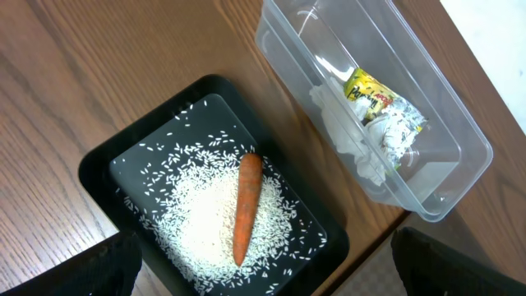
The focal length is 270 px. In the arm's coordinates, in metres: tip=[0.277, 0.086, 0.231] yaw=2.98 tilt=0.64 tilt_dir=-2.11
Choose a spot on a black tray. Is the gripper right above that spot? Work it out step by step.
Black tray: at (94, 168)
Going straight down, the gripper lands at: (211, 201)
Gap right in the picture: about -0.129 m
Gap up in the picture: about 0.037 m
Picture right, in the arm's axes = (cos(yaw), sin(yaw)) = (cos(2.98), sin(2.98)) = (-0.987, 0.161)
Picture up, in the arm's axes = (-sin(yaw), cos(yaw)) = (-0.161, -0.987)
Move = gap right * picture right + gap up * picture up = -0.129 * (-0.987, 0.161) + 0.037 * (-0.161, -0.987) = (0.121, -0.057) m
Goal = tip + move = (0.277, 0.086) + (0.121, -0.057) = (0.398, 0.029) m
Length of the move = sqrt(0.121^2 + (-0.057)^2) = 0.134 m
Lined up (within 0.02 m)? 0.134 >= 0.02, so no
